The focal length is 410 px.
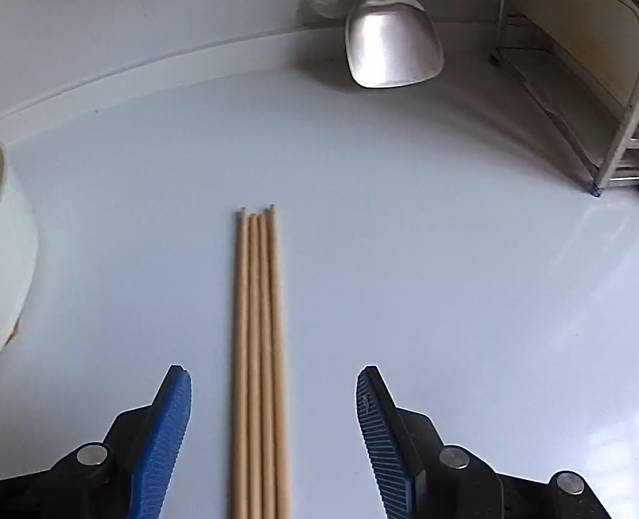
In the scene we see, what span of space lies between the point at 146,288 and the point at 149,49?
11.39 inches

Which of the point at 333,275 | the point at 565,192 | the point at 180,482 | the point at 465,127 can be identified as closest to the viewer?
the point at 180,482

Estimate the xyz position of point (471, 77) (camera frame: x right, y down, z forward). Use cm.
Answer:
(16.8, -19.7, 39.3)

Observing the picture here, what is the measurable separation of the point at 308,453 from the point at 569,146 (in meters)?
0.347

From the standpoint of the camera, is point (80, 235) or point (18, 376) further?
point (80, 235)

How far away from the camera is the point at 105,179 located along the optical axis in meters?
0.338

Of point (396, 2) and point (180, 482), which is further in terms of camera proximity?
point (396, 2)

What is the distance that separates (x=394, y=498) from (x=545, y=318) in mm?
205

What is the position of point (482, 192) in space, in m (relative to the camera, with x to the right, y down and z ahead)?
(0.127, -0.053, 0.298)

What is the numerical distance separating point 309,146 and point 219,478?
0.856 ft

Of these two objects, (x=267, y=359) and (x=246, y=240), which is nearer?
(x=267, y=359)

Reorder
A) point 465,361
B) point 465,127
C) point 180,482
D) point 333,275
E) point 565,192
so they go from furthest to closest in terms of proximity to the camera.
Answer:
point 465,127 > point 565,192 > point 333,275 > point 465,361 > point 180,482

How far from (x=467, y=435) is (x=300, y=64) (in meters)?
0.396

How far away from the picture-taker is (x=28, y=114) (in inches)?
15.41

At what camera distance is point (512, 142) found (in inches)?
12.99

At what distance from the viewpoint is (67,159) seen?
0.367 metres

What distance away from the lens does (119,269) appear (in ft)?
0.912

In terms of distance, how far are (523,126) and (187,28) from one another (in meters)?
0.356

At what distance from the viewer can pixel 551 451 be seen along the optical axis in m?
0.188

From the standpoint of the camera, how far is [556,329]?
0.756ft

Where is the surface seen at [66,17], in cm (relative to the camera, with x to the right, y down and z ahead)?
(-26.1, -27.0, 32.1)

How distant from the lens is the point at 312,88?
1.278 ft

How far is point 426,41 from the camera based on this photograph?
1.123 ft
